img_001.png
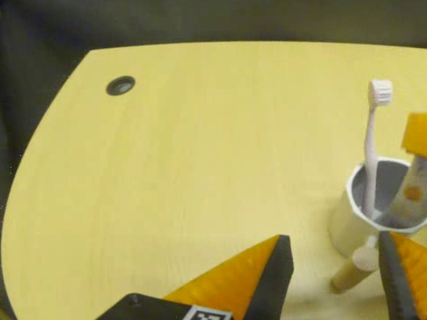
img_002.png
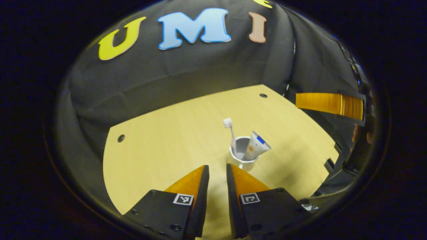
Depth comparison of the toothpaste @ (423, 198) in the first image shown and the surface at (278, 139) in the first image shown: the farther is the surface at (278, 139) in the first image shown.
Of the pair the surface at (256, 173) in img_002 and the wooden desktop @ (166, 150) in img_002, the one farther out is the wooden desktop @ (166, 150) in img_002.
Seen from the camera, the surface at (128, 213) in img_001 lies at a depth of 359 millimeters.
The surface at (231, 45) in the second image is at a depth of 453 millimeters.
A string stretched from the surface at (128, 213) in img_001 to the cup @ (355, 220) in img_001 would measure 267 millimeters.
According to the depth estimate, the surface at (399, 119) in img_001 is 396 millimeters from the camera.
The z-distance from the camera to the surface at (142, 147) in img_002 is 373 millimeters.
